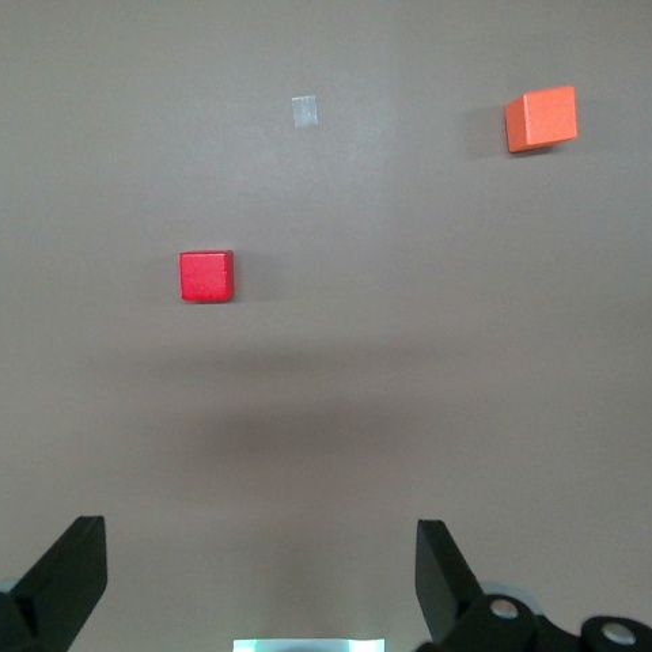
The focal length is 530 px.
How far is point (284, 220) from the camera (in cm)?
56.9
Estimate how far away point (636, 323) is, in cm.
59.2
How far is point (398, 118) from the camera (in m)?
0.550
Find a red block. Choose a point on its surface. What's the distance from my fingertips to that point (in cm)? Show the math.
Where the fingertips would meet: pixel (263, 530), depth: about 16.4 cm
Red block: pixel (207, 275), depth: about 53.7 cm
Forward = object depth - fingertip depth = 53.7 - 16.4 = 37.3 cm
Right of the fingertips: about -8.0 cm
Down from the fingertips: about -12.0 cm
Distance = sqrt(forward^2 + right^2 + down^2) = sqrt(37.3^2 + (-8.0)^2 + (-12.0)^2) = 40.0 cm
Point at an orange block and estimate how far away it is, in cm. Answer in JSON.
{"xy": [539, 120], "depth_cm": 50.8}
